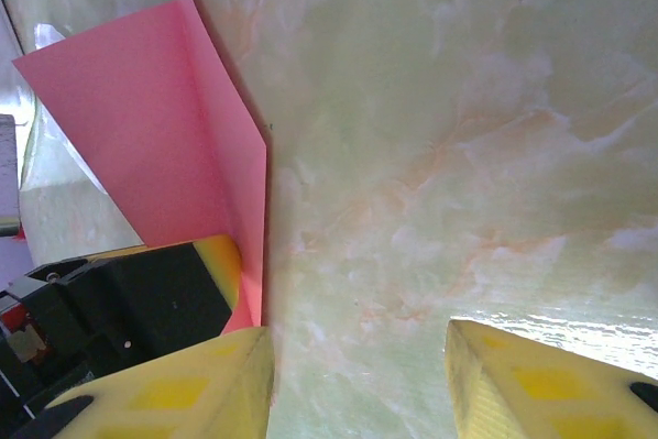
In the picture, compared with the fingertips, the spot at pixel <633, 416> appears lower.
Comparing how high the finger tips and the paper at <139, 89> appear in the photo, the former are lower.
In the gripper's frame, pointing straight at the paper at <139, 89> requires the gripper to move up.
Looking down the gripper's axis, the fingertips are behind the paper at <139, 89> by 12.8 centimetres.
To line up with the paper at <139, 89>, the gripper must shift left.
